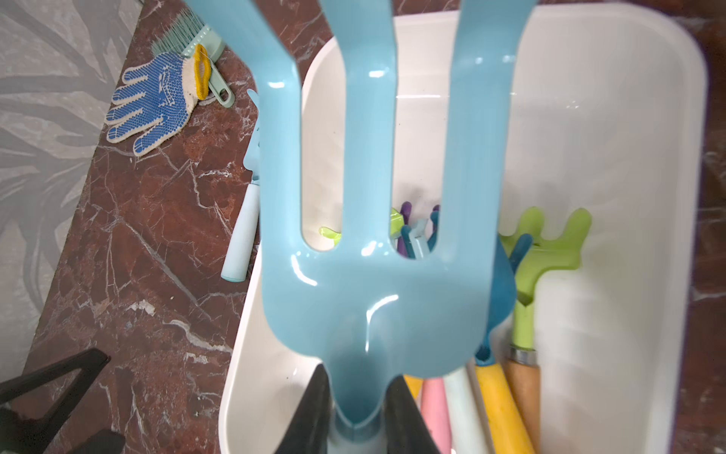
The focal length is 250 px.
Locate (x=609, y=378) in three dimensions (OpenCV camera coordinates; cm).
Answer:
(15.1, 8.2, 15.0)

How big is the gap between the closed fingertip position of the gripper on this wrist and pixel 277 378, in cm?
17.7

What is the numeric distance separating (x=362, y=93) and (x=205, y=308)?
0.318 metres

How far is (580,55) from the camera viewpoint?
179mm

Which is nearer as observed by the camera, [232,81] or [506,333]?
[506,333]

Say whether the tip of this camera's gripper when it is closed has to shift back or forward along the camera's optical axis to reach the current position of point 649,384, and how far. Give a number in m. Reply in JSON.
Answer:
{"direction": "forward", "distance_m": 0.031}

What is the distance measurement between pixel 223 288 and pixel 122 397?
0.645 feet

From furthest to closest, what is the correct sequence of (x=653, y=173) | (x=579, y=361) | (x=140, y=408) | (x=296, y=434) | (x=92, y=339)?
1. (x=92, y=339)
2. (x=140, y=408)
3. (x=579, y=361)
4. (x=653, y=173)
5. (x=296, y=434)

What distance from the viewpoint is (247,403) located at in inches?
8.04

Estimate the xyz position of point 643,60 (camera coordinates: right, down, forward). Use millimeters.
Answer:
(176, -96, 156)

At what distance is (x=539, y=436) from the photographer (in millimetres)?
171

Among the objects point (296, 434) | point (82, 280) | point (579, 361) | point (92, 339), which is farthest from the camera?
point (82, 280)

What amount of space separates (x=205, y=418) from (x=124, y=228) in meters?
0.275

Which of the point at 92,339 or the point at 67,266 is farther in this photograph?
the point at 67,266

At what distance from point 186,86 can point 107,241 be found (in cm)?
24.5

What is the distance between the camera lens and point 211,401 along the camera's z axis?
28.3 centimetres

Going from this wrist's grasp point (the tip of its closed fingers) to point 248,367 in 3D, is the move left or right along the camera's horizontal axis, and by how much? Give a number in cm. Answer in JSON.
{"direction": "left", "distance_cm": 8.6}

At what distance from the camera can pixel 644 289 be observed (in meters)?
0.139

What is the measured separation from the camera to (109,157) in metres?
0.409

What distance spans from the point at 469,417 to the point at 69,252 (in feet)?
1.933

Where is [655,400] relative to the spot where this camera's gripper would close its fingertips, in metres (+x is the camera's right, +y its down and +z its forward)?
(0.145, 0.027, 0.028)

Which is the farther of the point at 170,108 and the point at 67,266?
the point at 67,266

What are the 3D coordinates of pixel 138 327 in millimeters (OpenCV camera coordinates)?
(-284, 120, 333)

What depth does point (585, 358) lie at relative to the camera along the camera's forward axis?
0.171 metres

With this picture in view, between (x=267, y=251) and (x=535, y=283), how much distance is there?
0.202 metres

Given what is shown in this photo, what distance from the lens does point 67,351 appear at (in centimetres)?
37.1

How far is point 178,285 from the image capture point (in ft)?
1.060
